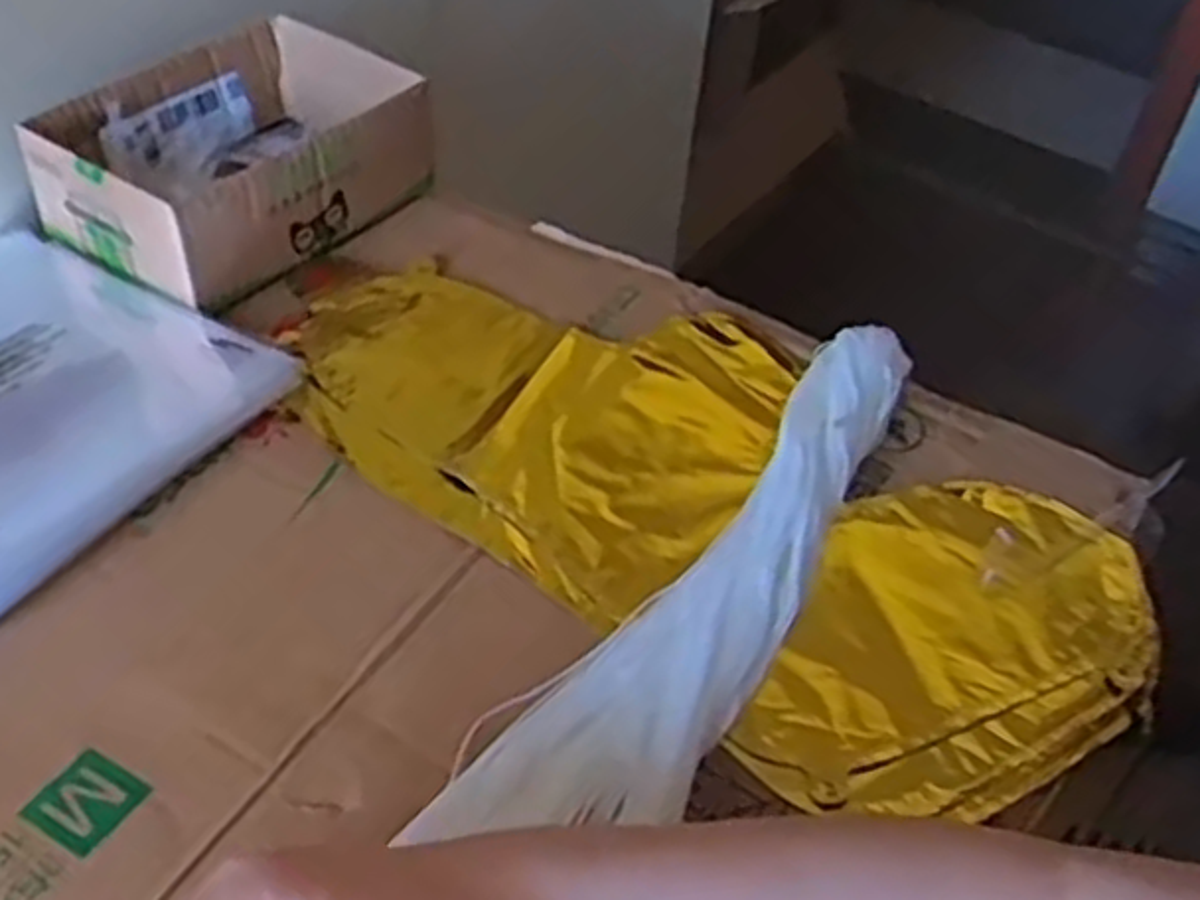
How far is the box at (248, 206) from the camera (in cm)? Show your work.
Endpoints: (49, 236), (424, 78)
Real size ~ 23.1 cm
Apparent size = sqrt((424 - 49)**2 + (236 - 78)**2) = 407 px
Focal length ~ 1250 px
Depth = focal length * real size / apparent size = 1250 * 23.1 / 407 = 70.9 cm
